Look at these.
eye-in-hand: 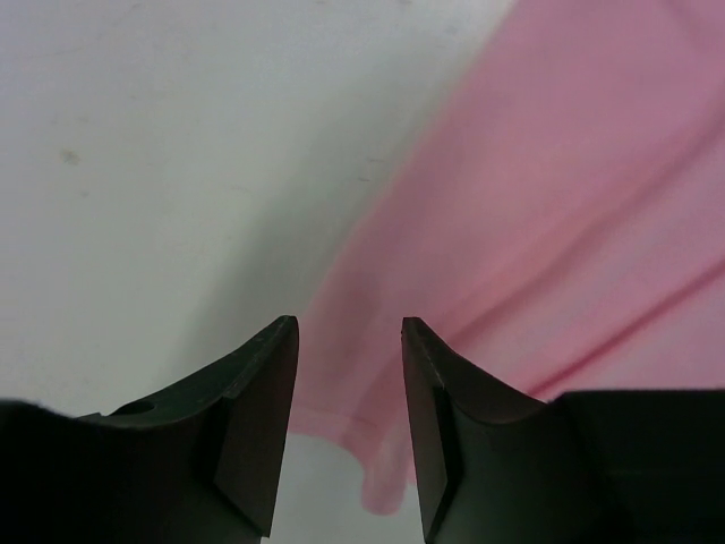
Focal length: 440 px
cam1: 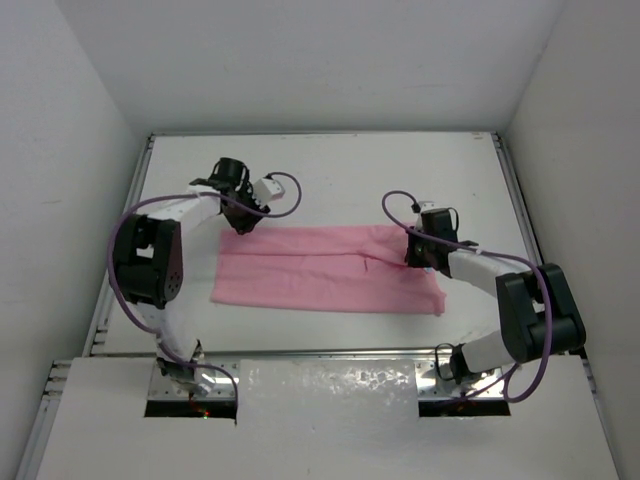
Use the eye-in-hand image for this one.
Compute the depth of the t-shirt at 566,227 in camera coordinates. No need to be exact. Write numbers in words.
one hundred sixty-four millimetres
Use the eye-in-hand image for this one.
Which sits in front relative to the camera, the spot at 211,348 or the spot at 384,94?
the spot at 384,94
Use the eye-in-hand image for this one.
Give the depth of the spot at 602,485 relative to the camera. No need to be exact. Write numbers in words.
thirty millimetres
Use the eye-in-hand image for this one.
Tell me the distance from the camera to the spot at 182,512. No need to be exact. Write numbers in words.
sixty-five millimetres
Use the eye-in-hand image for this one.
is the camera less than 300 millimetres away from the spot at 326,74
yes
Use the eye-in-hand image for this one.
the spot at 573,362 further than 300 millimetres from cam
no
